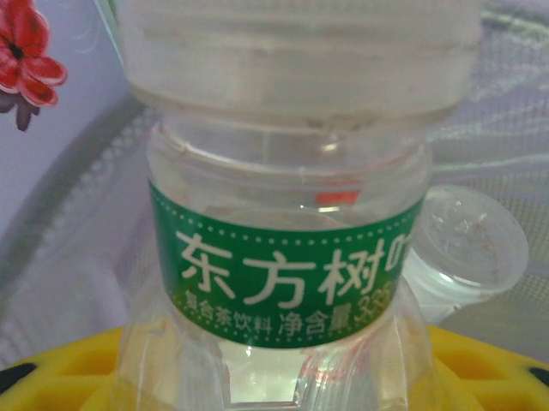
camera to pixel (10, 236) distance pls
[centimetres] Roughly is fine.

30 cm.

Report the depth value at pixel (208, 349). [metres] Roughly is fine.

0.07 m.

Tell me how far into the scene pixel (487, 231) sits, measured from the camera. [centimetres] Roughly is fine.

18 cm.

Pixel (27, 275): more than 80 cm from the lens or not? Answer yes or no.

No.

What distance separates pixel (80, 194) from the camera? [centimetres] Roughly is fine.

39 cm.

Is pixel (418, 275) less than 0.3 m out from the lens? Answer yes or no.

Yes.

